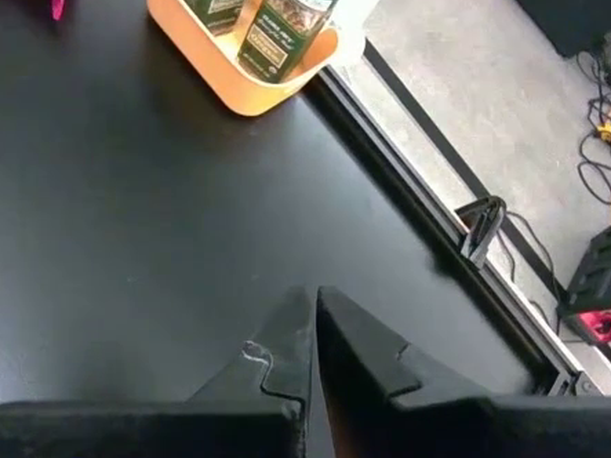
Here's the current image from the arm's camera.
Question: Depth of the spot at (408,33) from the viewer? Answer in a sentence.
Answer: In this image, the depth of the spot at (408,33) is roughly 185.7 cm.

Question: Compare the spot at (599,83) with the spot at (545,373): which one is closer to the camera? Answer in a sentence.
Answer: Comparing how far the spot at (599,83) and the spot at (545,373) are from the camera, the nearer is the spot at (545,373).

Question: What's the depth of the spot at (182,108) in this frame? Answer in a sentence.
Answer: The depth of the spot at (182,108) is 35.1 cm.

